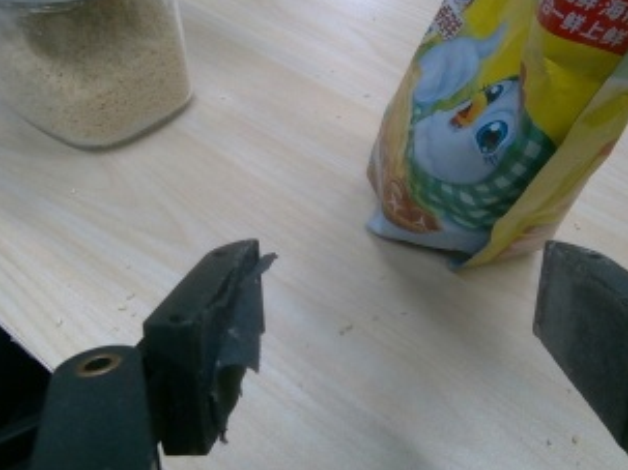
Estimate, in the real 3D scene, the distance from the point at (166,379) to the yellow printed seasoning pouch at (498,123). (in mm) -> They're about 100 mm apart.
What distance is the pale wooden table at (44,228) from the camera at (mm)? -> I'd say 193 mm.
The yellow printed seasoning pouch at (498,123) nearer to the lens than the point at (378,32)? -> yes
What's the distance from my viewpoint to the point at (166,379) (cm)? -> 6.9 cm or so.
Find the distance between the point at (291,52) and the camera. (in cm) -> I'd say 28.2 cm.
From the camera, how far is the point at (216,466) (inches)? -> Depth: 5.4 in.
